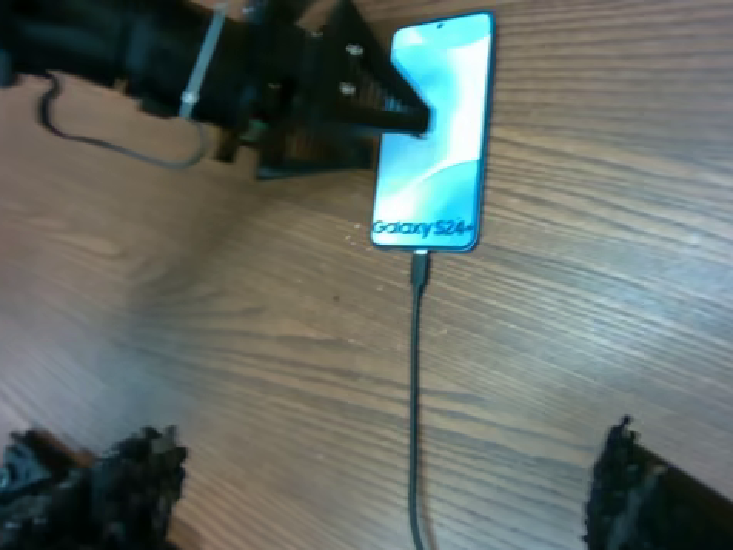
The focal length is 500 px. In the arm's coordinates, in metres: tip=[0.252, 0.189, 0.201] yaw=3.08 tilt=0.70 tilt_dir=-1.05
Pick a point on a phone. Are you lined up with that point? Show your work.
Phone: pixel (430, 168)
Spot straight below the gripper: (552, 384)
Gap right in the picture ≈ -0.070 m
Gap up in the picture ≈ 0.136 m
Picture right, in the arm's axes = (cos(yaw), sin(yaw)) = (cos(3.08), sin(3.08)) = (-0.998, 0.062)
Picture up, in the arm's axes = (-sin(yaw), cos(yaw)) = (-0.062, -0.998)
Move = gap right × picture right + gap up × picture up = -0.070 × (-0.998, 0.062) + 0.136 × (-0.062, -0.998) = (0.061, -0.140) m
Target = tip + move = (0.252, 0.189) + (0.061, -0.140) = (0.313, 0.049) m
Distance to move = √(0.061² + (-0.140)²) = 0.153 m
Lined up (within 0.02 m)? 0.153 ≥ 0.02, so no
